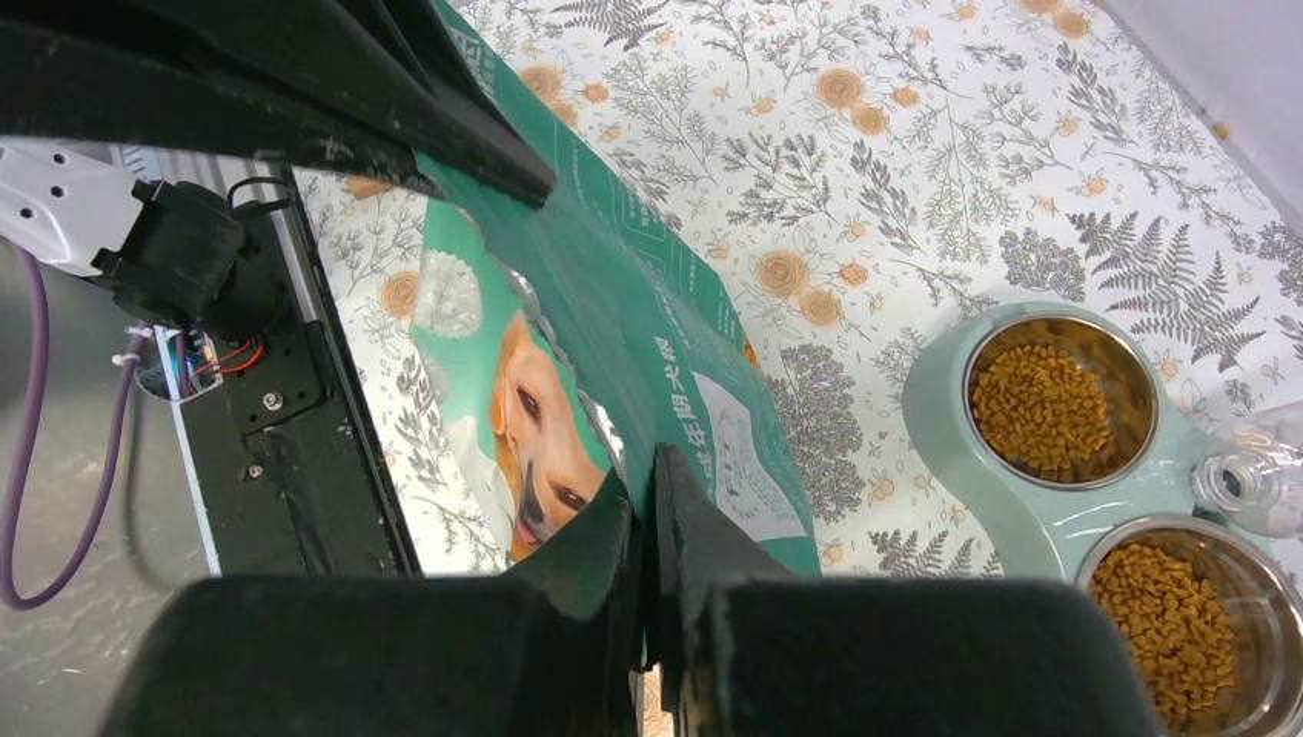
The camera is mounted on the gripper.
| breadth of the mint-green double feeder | 147 millimeters. |
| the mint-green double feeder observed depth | 405 millimeters. |
